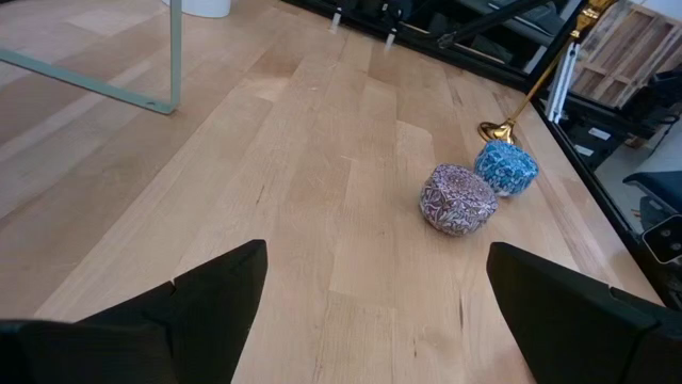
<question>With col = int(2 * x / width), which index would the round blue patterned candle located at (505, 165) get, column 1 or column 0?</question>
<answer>column 1</answer>
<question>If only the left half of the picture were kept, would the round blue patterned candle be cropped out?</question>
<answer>yes</answer>
